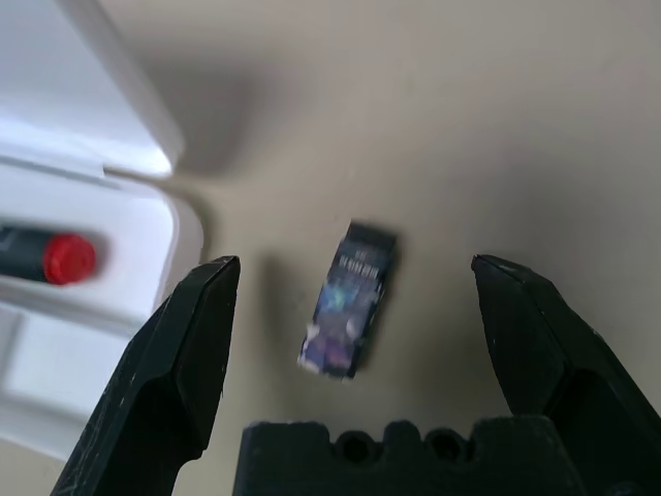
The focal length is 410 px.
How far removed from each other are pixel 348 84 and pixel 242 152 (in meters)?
0.043

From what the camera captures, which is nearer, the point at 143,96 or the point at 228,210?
the point at 143,96

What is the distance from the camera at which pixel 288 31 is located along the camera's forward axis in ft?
0.471

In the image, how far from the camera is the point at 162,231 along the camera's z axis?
13.3 centimetres

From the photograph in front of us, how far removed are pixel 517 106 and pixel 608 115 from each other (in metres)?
0.026

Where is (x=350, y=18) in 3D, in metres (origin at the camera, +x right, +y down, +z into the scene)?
(0.009, -0.080, 0.141)

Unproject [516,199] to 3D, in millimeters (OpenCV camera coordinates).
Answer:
(58, -14, 123)

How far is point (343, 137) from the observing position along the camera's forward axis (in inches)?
5.28

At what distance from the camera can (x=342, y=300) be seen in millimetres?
116

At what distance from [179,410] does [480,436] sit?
5.6 centimetres

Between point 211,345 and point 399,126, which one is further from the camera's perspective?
point 399,126

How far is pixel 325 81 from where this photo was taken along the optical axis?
0.453 ft

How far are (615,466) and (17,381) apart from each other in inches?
6.59

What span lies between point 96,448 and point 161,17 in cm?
14.9

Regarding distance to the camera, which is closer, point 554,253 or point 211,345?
point 211,345

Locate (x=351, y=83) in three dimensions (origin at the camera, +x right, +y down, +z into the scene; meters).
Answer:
(0.009, -0.055, 0.137)

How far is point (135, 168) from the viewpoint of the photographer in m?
0.124

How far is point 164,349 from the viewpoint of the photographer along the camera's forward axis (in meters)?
0.079

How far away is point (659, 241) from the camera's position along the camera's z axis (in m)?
0.114

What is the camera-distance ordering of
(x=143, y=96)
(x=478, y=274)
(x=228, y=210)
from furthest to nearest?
(x=228, y=210) > (x=478, y=274) > (x=143, y=96)

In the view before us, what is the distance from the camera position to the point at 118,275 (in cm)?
13.4

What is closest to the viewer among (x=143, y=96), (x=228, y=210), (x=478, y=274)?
(x=143, y=96)

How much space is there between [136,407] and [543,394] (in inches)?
3.04
